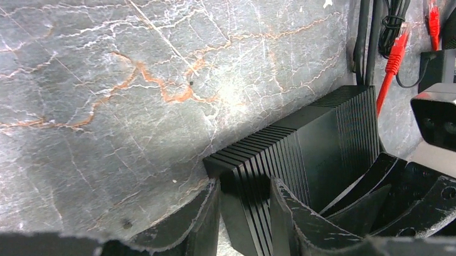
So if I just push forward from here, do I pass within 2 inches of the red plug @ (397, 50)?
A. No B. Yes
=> A
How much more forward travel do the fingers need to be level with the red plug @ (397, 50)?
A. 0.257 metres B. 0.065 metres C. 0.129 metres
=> C
